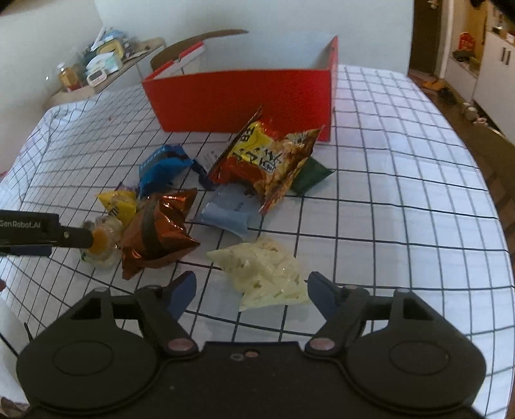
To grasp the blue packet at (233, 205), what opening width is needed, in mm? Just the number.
51

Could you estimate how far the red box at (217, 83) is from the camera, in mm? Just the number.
269

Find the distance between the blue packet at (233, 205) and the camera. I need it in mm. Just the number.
243

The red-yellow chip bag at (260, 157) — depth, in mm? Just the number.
218

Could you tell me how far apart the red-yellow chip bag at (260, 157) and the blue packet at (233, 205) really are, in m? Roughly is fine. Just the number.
0.06

